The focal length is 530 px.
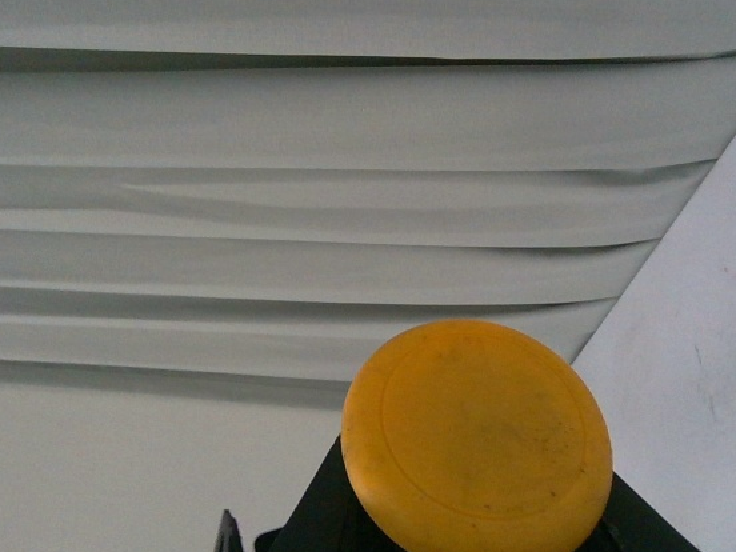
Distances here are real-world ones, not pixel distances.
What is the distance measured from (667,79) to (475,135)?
0.452 feet

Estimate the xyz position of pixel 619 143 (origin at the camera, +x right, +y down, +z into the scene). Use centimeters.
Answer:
(20.0, -10.5, 41.8)

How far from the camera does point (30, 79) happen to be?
37.7 cm

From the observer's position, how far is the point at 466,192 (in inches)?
18.44

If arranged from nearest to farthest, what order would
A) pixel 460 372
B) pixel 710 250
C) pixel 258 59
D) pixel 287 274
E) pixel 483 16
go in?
pixel 460 372
pixel 483 16
pixel 258 59
pixel 710 250
pixel 287 274

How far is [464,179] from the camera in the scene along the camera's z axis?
1.488 feet

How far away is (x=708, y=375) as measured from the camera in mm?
443

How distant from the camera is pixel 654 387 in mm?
542

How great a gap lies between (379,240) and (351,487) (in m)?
0.454

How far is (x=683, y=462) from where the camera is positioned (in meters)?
0.475

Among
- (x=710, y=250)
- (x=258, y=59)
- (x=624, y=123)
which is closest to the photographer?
(x=258, y=59)

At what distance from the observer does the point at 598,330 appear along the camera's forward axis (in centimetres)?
70.2

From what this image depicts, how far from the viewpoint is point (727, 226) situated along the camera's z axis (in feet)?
1.407

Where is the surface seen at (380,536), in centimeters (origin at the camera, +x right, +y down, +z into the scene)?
(0.2, 3.8, 7.5)

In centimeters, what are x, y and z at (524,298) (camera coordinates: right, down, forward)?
(18.6, 2.6, 62.5)

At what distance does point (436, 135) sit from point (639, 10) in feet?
0.491

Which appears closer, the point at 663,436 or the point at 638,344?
the point at 663,436

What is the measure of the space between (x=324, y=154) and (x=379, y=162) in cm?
4.3

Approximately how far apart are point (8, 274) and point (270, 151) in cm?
37.4

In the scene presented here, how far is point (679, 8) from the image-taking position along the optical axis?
32.1 cm

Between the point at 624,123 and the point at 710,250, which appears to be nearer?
the point at 624,123

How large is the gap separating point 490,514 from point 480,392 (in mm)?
16

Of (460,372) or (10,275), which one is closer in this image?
(460,372)
